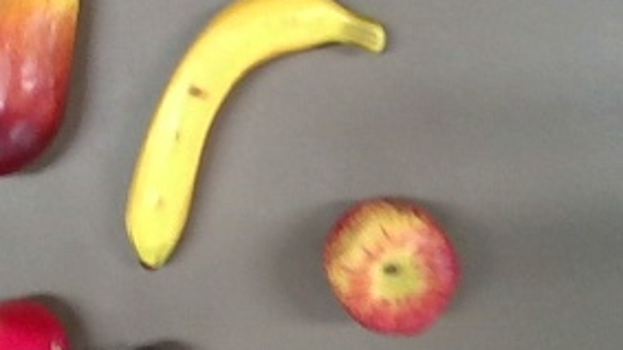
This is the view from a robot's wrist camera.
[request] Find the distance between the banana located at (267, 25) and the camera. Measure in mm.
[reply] I'd estimate 476 mm.
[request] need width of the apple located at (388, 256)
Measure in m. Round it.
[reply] 0.07 m wide.
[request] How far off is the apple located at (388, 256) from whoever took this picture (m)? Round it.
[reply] The camera is 0.44 m from the apple located at (388, 256).
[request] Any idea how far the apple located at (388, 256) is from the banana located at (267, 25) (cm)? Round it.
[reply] It comes to 14 cm.
